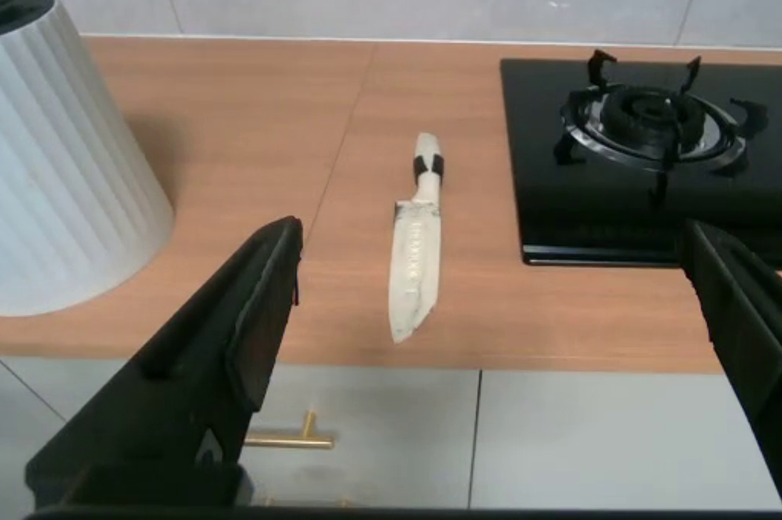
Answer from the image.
**open gripper how much for the knife (metres)?**
about 0.044 metres

**Camera distance of the knife (metres)?**
about 0.441 metres

